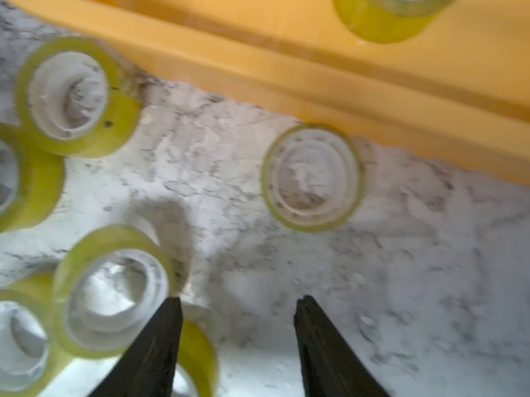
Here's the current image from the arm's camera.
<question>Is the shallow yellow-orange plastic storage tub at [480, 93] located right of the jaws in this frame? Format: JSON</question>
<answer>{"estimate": true}</answer>
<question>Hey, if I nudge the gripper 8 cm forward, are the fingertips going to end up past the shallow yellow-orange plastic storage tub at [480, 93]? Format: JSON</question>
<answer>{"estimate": true}</answer>
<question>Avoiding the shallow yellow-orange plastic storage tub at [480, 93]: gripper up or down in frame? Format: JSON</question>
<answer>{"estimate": "down"}</answer>
